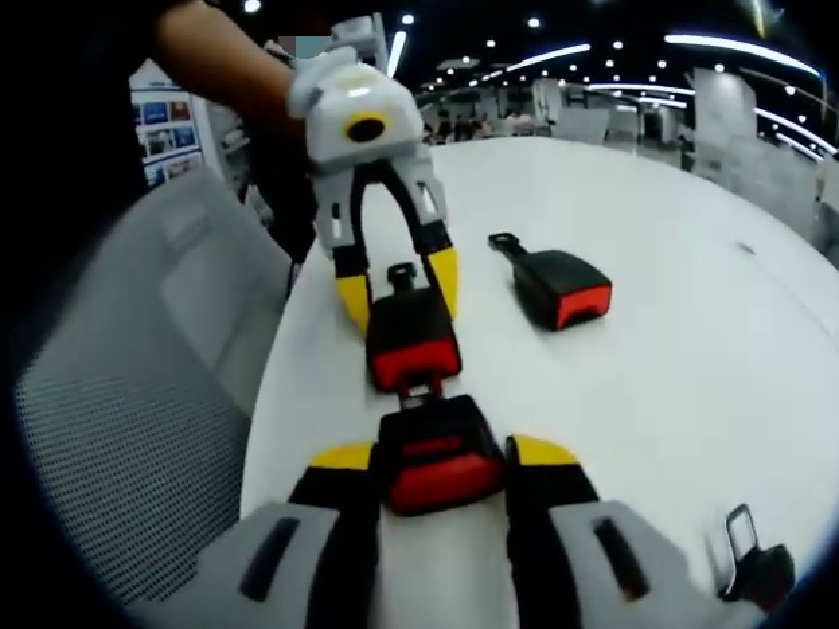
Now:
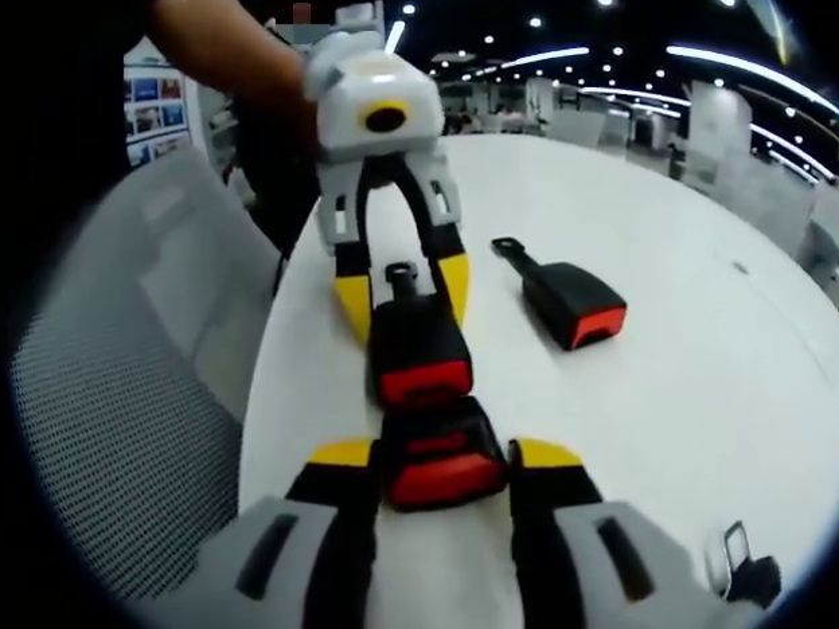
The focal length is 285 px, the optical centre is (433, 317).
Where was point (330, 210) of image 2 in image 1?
[326, 217]
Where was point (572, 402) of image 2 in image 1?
[557, 380]
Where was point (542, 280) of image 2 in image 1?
[529, 266]
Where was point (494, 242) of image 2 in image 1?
[490, 238]
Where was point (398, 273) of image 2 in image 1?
[400, 273]
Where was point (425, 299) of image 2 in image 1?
[419, 292]
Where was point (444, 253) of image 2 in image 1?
[434, 249]
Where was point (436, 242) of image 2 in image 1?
[426, 239]
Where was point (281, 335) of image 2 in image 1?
[292, 332]
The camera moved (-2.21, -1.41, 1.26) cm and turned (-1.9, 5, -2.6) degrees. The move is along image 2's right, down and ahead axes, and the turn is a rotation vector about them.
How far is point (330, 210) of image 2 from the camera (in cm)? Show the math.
Same point in image 1: (326, 217)
Lens distortion: too large to triangulate
Estimated depth: about 16.7 cm
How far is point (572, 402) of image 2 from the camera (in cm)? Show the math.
Same point in image 1: (557, 380)
Lens distortion: too large to triangulate
Estimated depth: about 13.9 cm
